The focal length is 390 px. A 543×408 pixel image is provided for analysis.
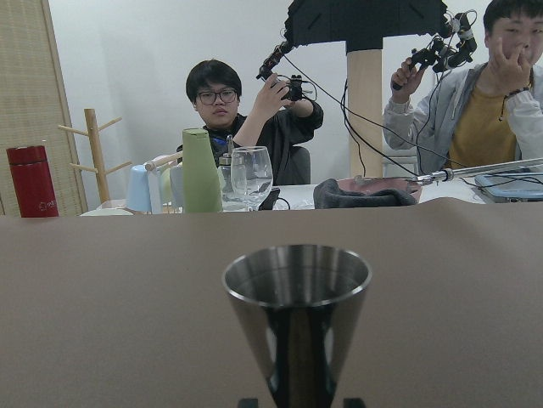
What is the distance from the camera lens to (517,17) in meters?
1.12

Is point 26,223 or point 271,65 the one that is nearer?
point 26,223

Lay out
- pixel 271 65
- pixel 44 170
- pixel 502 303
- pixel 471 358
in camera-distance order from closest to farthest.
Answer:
pixel 471 358
pixel 502 303
pixel 44 170
pixel 271 65

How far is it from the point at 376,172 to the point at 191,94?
2.258 feet

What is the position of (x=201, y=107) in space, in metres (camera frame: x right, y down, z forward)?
(-0.247, -0.345, 1.381)

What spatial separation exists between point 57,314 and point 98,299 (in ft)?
0.12

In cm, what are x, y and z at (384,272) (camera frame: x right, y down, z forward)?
(11.1, 6.5, 39.0)

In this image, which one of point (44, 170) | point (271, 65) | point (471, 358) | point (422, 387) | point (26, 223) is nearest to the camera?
point (422, 387)

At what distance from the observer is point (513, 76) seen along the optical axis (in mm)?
1210

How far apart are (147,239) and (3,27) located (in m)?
1.47

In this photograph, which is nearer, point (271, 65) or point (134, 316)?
point (134, 316)

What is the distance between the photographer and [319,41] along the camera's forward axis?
1.12 metres

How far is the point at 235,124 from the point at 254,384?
130.2 cm

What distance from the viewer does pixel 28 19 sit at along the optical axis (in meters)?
1.59

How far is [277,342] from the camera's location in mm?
118

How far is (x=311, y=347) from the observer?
117 mm

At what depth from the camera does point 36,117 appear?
162.9 cm

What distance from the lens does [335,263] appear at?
0.14 m

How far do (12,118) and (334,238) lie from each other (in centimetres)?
154.8

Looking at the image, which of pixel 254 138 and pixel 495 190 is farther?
pixel 254 138

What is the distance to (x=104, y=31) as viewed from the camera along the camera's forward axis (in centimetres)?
241.0

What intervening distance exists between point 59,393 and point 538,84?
1.51 metres

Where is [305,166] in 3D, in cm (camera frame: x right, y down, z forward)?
(12.6, -15.3, 150.9)
